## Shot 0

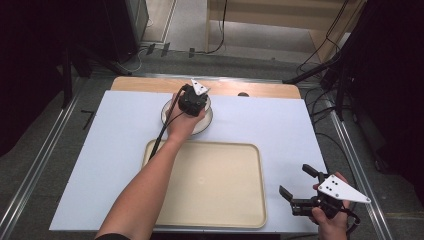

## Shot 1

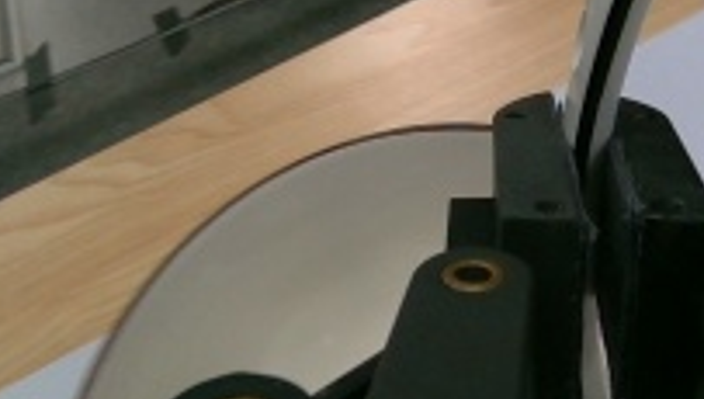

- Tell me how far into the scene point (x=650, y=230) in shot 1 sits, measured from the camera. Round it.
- 7 cm
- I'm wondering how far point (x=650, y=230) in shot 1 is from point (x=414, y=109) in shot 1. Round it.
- 22 cm
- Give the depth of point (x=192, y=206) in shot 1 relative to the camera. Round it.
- 29 cm
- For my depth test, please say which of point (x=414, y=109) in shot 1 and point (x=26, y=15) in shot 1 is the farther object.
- point (x=26, y=15) in shot 1
